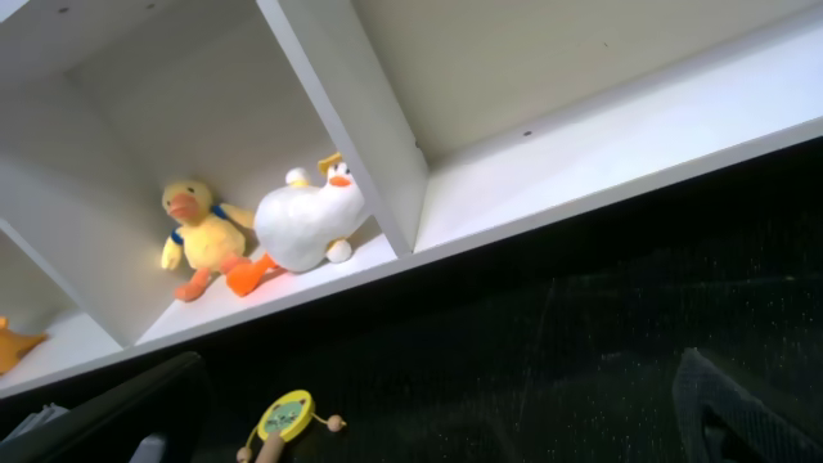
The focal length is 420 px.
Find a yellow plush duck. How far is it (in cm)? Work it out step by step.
Position in the image: (207, 238)
Endpoints: (206, 287), (208, 188)
Size in pixels = √((208 − 206)² + (287 − 188)²) = 99 px
Real size ≈ 11.2 cm
Depth = focal length × real size ÷ size in pixels = 420 × 11.2 ÷ 99 = 47.5 cm
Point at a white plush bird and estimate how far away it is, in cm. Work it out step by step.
Position in the image: (310, 216)
Endpoints: (277, 189), (306, 268)
Size in pixels = √((306 − 277)² + (268 − 189)²) = 84 px
Real size ≈ 7.4 cm
Depth = focal length × real size ÷ size in pixels = 420 × 7.4 ÷ 84 = 37.0 cm
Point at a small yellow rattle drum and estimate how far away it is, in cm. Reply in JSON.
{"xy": [289, 413], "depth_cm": 35.0}
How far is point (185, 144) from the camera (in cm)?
48.0
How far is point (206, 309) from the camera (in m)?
0.414
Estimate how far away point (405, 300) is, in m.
0.436
